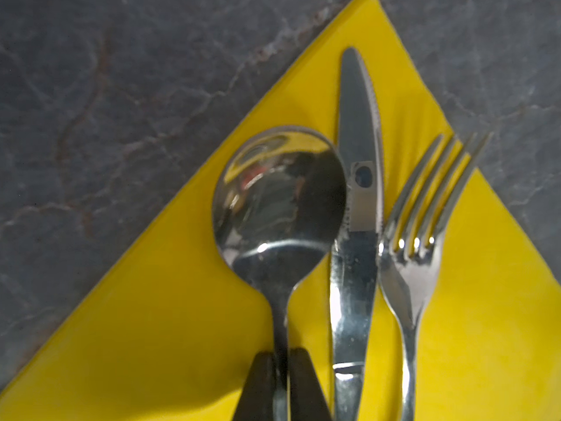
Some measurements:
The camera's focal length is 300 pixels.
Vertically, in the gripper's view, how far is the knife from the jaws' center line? 2.9 cm up.
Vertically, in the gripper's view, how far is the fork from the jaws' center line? 2.8 cm up.
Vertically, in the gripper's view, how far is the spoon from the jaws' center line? 5.7 cm up.
